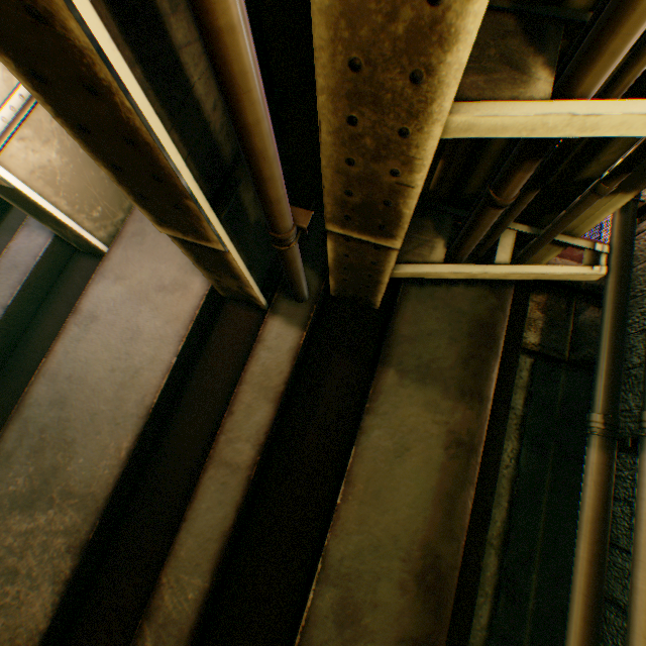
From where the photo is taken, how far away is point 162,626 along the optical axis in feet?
10.0

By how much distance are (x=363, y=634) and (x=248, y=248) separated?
3.91 meters

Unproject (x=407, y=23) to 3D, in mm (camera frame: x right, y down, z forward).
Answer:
(329, -1167, 1260)

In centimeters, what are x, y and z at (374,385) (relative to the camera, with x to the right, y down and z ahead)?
(58, 70, 362)

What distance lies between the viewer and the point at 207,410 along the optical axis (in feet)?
13.1

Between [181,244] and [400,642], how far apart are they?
421 centimetres

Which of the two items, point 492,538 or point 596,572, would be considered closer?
point 596,572

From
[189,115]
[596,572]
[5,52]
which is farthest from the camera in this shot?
[596,572]

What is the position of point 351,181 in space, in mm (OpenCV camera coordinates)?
(193, -951, 2166)

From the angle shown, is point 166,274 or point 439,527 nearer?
point 439,527

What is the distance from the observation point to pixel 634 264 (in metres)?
3.53

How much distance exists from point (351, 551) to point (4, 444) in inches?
156

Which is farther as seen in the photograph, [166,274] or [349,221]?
[166,274]

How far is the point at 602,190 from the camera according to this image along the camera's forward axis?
2537 millimetres

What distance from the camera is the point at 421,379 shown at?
362cm

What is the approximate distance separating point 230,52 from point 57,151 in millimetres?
3468

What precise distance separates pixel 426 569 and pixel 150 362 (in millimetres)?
3644

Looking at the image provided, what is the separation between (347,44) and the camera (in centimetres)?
140

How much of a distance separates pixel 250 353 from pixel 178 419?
1.25 metres

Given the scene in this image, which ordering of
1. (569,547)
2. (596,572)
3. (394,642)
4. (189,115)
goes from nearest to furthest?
(189,115) → (596,572) → (394,642) → (569,547)

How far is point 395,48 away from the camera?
4.44 feet

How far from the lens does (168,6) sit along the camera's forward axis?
1.69 meters

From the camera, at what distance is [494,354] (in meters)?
3.74
